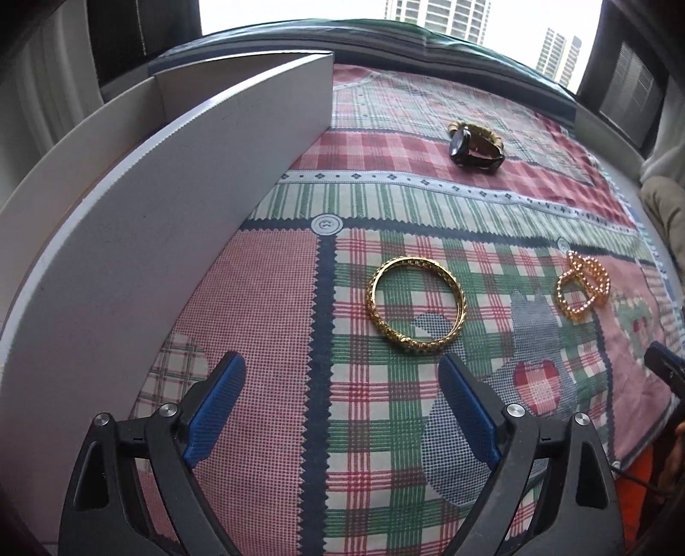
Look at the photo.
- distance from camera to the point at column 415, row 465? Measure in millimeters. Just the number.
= 109
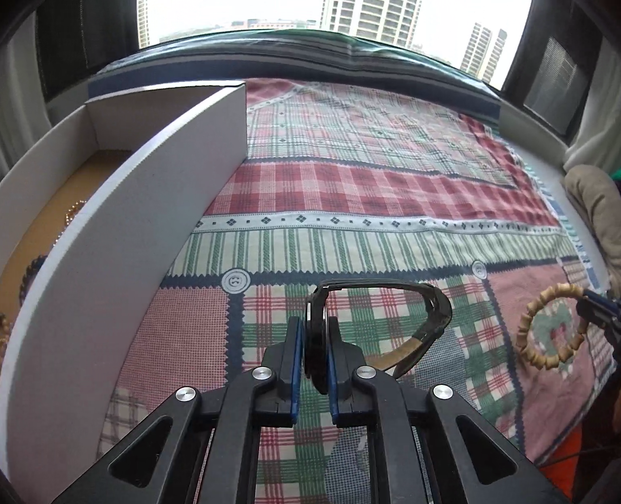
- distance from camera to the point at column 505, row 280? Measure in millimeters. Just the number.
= 222
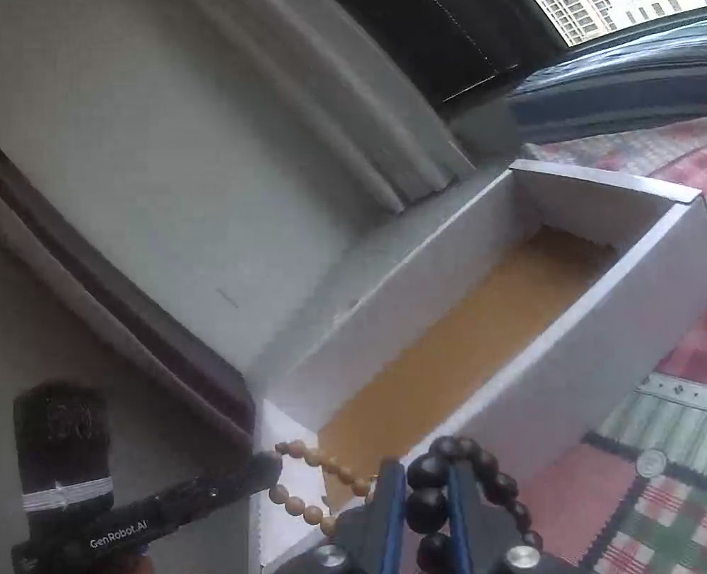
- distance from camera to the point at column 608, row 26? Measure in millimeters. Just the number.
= 600
